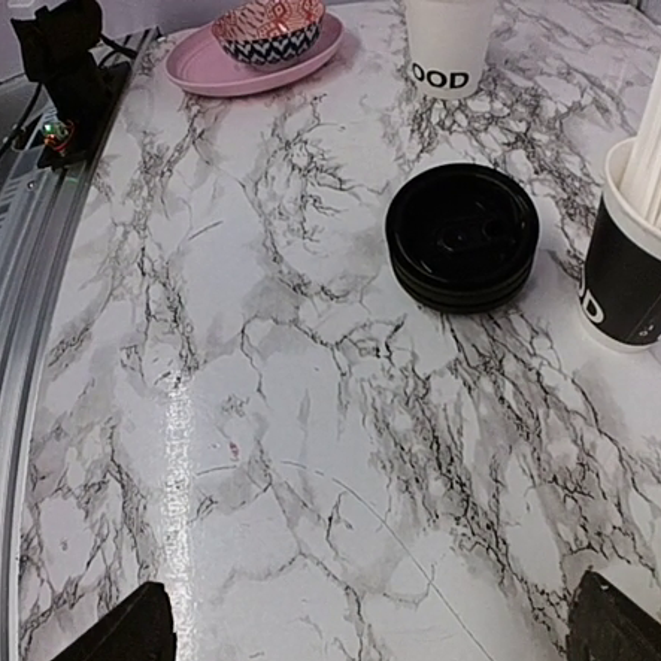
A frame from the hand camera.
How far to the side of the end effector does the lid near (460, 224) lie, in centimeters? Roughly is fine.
That's 6 centimeters right.
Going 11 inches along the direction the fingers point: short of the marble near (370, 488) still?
no
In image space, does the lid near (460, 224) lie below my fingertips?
No.
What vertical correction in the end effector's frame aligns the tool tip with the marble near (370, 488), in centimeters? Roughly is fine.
It's 9 centimeters down in the gripper's frame.
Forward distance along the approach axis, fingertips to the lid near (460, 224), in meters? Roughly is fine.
The lid near (460, 224) is 0.25 meters ahead.
